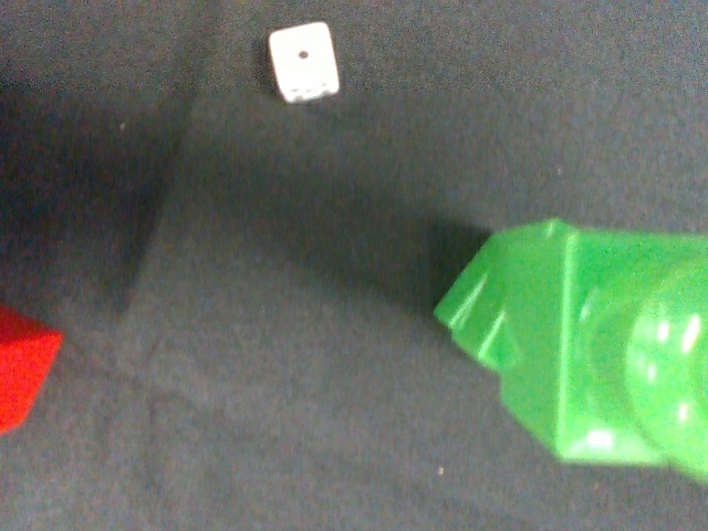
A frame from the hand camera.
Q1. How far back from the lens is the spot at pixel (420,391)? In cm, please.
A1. approx. 20.2 centimetres

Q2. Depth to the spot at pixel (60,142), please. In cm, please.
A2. approx. 20.5 centimetres

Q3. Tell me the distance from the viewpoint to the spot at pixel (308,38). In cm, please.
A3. approx. 18.6 centimetres

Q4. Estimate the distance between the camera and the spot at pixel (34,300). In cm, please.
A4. approx. 20.5 centimetres

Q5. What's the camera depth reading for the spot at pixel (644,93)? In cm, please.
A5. approx. 20.0 centimetres

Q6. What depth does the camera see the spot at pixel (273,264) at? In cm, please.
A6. approx. 20.3 centimetres

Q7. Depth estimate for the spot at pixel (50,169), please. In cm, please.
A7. approx. 20.5 centimetres

